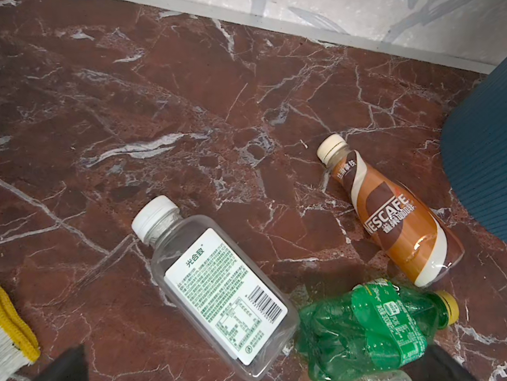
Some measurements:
1. Is a left pan the correct fix for the crushed green bottle at (367, 331) being off-centre?
no
2. Sliding the brown bottle at (423, 246) straight sideways out of the frame, which way is the longer trip, left or right?
left
